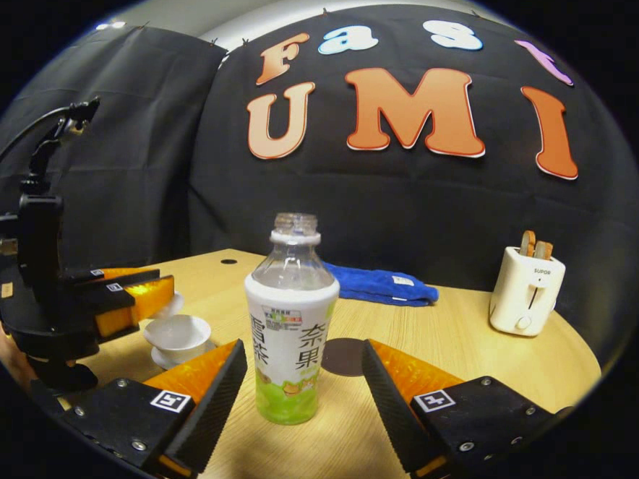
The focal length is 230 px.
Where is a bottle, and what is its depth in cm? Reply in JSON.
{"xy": [290, 326], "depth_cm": 12.8}
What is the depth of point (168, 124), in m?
0.735
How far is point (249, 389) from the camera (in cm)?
21.2
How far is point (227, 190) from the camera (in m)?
0.767
